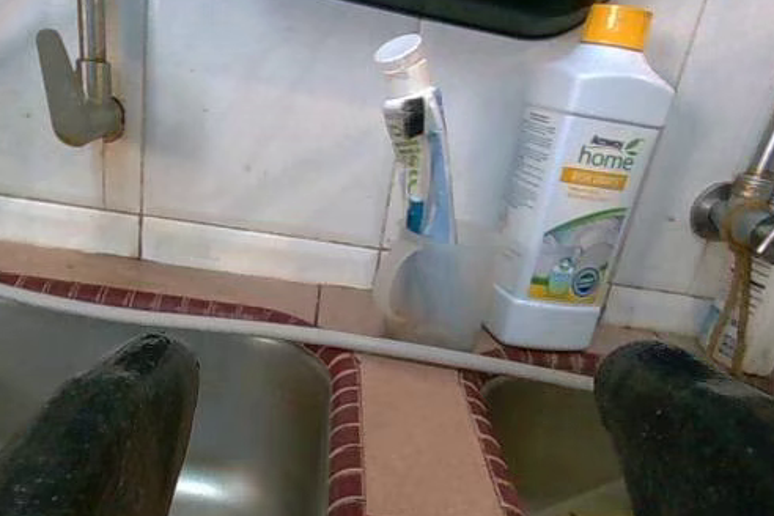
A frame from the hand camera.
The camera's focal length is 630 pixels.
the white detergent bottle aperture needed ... 3.3 inches
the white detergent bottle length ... 9.1 inches
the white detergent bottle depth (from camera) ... 15.5 inches
